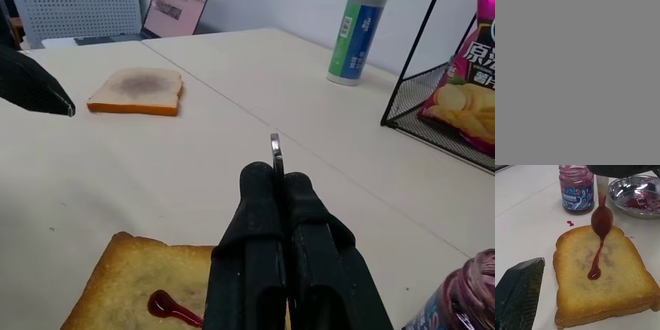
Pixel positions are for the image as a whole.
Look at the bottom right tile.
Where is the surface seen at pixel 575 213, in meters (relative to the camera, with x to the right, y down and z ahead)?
(-0.003, -0.058, 0.324)

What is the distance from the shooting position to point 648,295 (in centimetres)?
18.2

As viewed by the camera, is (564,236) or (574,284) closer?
(574,284)

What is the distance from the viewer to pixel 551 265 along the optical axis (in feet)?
0.817

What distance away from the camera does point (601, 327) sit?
0.608 feet

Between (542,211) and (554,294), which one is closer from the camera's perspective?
(554,294)

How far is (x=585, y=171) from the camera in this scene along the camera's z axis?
27.8 cm

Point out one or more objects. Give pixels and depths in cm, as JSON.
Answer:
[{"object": "spoon", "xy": [601, 217], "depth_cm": 21.2}]

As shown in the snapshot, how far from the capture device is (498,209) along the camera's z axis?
1.161 ft

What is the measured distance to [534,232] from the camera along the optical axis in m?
0.300

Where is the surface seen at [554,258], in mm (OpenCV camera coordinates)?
(-29, 13, 235)

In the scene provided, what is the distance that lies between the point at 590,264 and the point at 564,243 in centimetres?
5.0

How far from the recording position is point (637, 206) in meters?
0.328

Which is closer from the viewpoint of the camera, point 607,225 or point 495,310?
point 495,310

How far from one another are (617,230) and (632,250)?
4.3cm

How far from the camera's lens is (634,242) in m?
0.267

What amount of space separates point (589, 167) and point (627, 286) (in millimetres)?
122

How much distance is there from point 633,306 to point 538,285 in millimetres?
120
